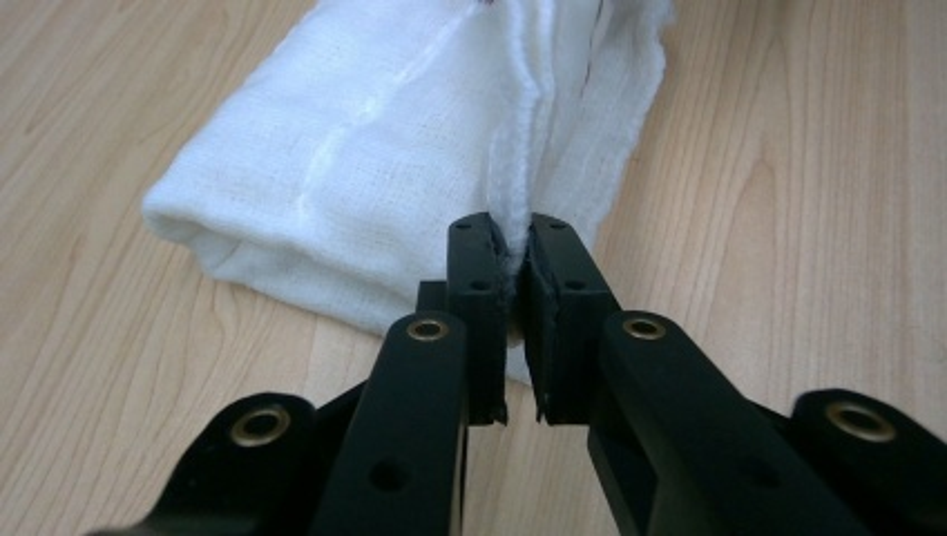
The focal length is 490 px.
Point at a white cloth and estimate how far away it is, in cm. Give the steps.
Location: (429, 112)
Endpoints: (173, 166), (622, 166)
Size in the image = 622 - 173 = 449 px
Actual size: about 13.5 cm
Distance = focal length * actual size / size in the image = 490 * 13.5 / 449 = 14.7 cm
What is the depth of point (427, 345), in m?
0.071
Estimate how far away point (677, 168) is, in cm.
15.5
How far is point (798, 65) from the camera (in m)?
0.163
